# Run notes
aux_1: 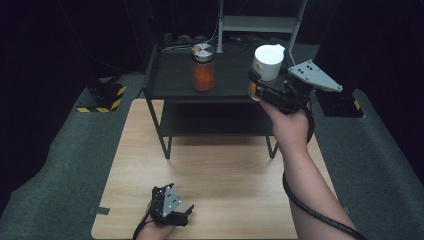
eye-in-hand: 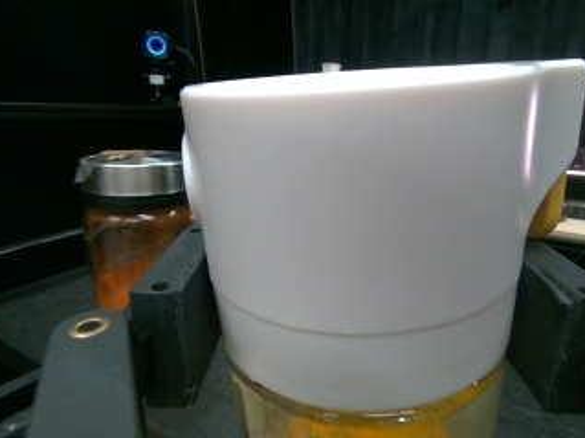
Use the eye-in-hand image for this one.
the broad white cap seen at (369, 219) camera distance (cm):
5.3
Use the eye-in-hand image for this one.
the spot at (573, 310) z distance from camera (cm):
6.4
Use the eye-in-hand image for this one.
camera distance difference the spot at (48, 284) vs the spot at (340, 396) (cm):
23.1
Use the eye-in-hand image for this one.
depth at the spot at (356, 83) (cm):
4.7
